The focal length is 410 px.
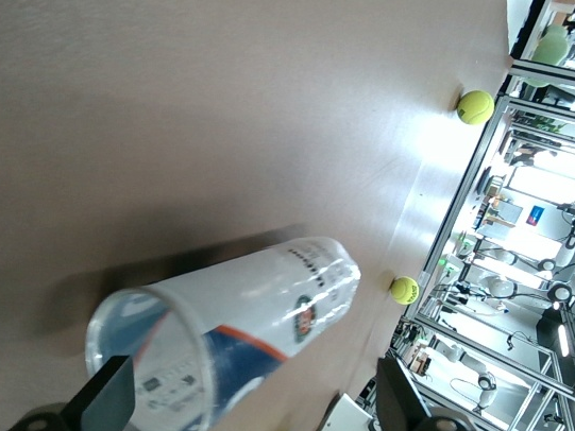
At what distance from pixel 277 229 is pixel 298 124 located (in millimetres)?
90

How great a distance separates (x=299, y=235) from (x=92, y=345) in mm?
231

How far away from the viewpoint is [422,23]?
0.467 meters

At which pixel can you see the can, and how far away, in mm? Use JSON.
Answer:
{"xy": [230, 338], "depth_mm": 191}

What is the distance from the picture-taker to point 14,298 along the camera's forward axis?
0.164 metres

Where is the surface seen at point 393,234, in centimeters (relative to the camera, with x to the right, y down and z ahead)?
(20.9, 3.7, 81.3)

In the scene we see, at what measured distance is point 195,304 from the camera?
0.187 meters

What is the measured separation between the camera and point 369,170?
0.508 meters

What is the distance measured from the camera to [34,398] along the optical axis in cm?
19.1

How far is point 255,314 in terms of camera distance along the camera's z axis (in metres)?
0.209

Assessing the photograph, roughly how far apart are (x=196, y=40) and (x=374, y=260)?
609 millimetres

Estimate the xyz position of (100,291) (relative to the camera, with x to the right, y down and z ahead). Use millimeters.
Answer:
(-93, 38, 202)

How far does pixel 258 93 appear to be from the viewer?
254 millimetres

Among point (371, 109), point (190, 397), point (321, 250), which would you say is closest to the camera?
point (190, 397)

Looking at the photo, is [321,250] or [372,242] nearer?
[321,250]

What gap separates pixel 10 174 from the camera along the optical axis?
14.5 centimetres

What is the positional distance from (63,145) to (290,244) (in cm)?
16.0
